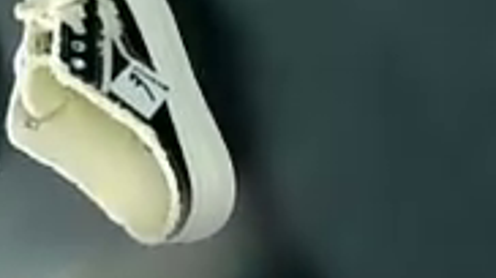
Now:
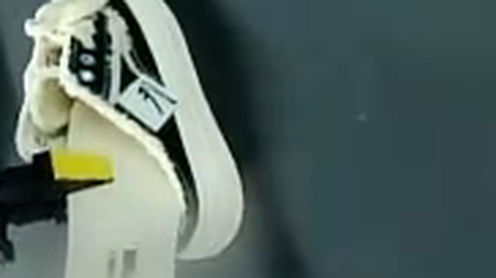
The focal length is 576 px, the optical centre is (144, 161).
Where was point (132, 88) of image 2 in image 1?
[123, 75]
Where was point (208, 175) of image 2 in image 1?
[201, 162]
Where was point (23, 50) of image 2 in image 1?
[13, 30]
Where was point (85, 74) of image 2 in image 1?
[77, 62]
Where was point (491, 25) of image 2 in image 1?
[486, 25]
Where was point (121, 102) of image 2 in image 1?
[113, 89]
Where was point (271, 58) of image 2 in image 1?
[263, 45]
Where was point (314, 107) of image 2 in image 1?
[306, 97]
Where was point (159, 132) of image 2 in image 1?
[151, 119]
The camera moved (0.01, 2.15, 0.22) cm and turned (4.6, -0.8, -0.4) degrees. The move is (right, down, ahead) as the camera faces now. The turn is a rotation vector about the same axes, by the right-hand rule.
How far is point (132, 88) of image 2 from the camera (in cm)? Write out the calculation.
In image 1: (123, 75)
Lens distortion: small
With the camera's turn undone = (123, 75) rotated by (-4.6, 0.8, 0.4) degrees = (132, 122)
Parallax in y = 122 - 88 = 34 px
Pixels from centre = 122 - 161 = -39 px
Depth = (focal length * move down - pixels from centre * move ahead) / parallax = (576 * 2.15 - (-39) * 0.22) / 34 = (1238.4 - (-8.58)) / 34 = 1246.98 / 34 = 36.7 cm
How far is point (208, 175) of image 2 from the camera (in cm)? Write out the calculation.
In image 1: (201, 162)
Lens distortion: small
With the camera's turn undone = (201, 162) rotated by (-4.6, 0.8, 0.4) degrees = (209, 209)
Parallax in y = 209 - 175 = 34 px
Pixels from centre = 209 - 161 = 48 px
Depth = (focal length * move down - pixels from centre * move ahead) / parallax = (576 * 2.15 - 48 * 0.22) / 34 = (1238.4 - 10.56) / 34 = 1227.84 / 34 = 36.1 cm
